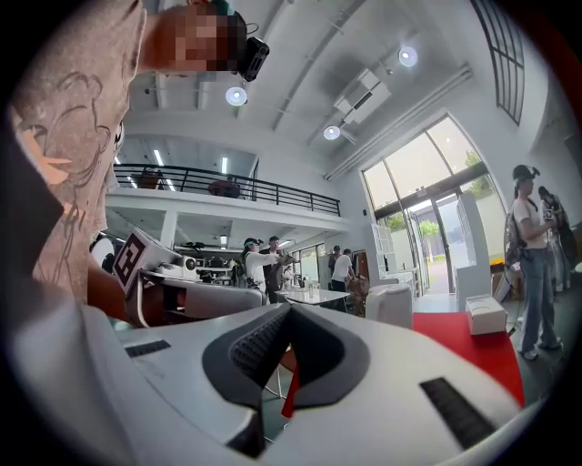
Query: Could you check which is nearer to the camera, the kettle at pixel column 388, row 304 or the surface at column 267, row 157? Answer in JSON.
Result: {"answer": "kettle at pixel column 388, row 304"}
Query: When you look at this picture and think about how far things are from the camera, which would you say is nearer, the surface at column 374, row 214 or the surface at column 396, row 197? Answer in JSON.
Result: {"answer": "surface at column 396, row 197"}
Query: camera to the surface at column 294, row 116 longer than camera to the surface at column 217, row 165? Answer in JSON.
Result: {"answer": false}
